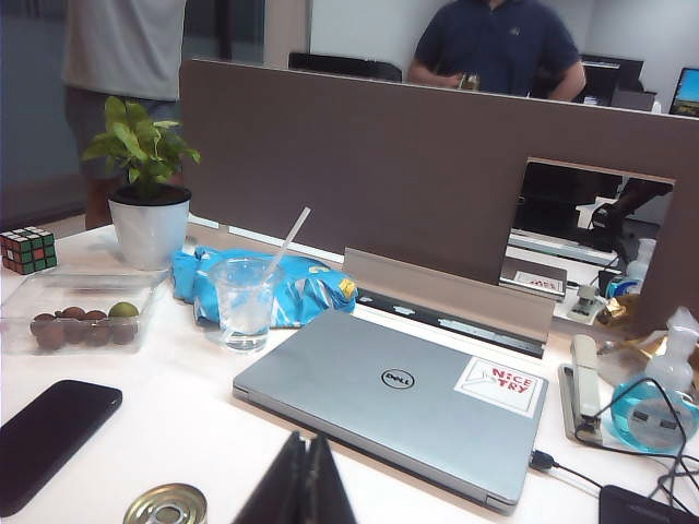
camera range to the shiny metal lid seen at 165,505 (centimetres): 34.8
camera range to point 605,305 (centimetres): 80.9
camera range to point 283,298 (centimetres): 76.4
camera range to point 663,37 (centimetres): 342.1
